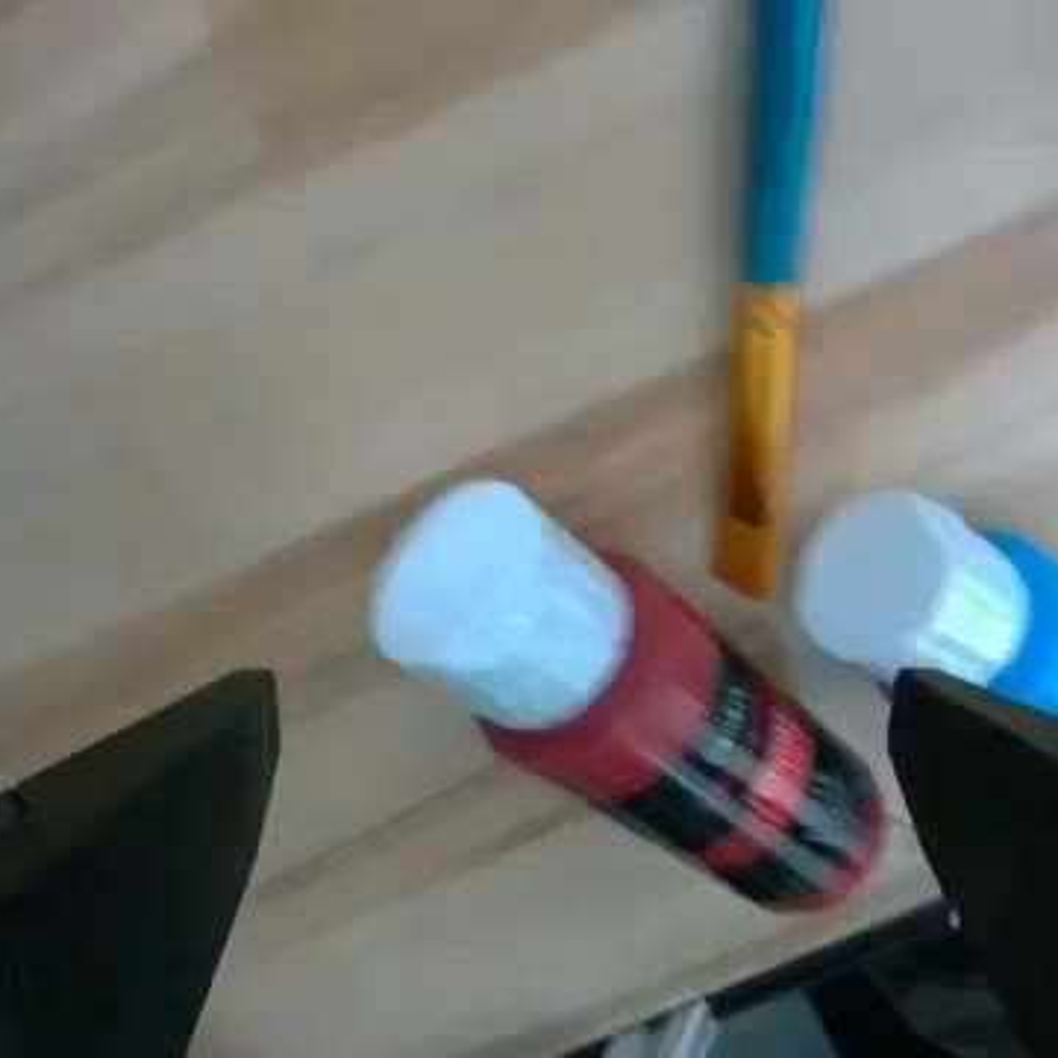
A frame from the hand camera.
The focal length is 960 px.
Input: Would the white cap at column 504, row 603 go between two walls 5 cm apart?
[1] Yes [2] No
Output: [1]
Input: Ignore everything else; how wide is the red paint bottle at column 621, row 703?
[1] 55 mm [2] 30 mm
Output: [2]
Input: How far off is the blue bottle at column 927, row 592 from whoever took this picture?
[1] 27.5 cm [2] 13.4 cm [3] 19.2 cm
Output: [2]
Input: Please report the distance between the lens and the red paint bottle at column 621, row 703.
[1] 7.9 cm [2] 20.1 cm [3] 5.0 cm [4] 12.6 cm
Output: [4]
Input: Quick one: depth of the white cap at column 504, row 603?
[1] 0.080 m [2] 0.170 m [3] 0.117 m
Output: [3]
